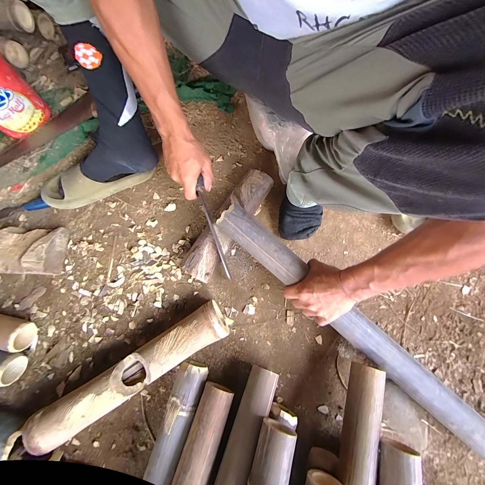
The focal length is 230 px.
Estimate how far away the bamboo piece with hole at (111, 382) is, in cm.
44.5
